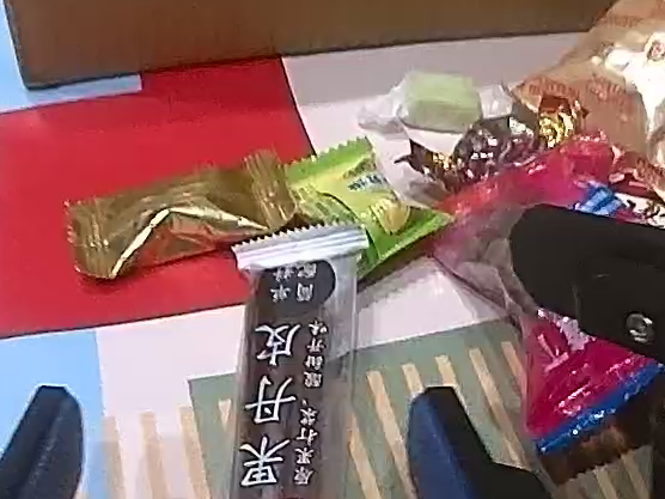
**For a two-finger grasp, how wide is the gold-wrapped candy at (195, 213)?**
2.1 cm.

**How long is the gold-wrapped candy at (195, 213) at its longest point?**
5.8 cm.

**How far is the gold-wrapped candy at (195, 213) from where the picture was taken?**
18.5 cm.

